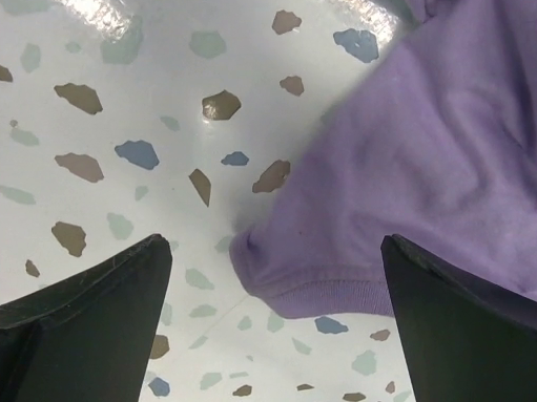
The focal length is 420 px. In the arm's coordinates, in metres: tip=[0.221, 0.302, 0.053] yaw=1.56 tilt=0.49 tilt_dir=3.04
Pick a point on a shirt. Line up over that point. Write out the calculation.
Shirt: pixel (480, 146)
Going straight down, the gripper lands at: (271, 204)
Error right in the picture ≈ 0.080 m
Error up in the picture ≈ 0.031 m
Picture right, in the arm's axes = (cos(yaw), sin(yaw)) = (cos(1.56), sin(1.56)) = (0.011, 1.000)
Picture up, in the arm's axes = (-sin(yaw), cos(yaw)) = (-1.000, 0.011)
Move = error right × picture right + error up × picture up = 0.080 × (0.011, 1.000) + 0.031 × (-1.000, 0.011) = (-0.030, 0.080) m
Goal = tip + move = (0.221, 0.302) + (-0.030, 0.080) = (0.191, 0.382) m
Distance to move = √((-0.030)² + 0.080²) = 0.085 m
Already lined up (within 0.02 m)? 0.085 ≥ 0.02, so no
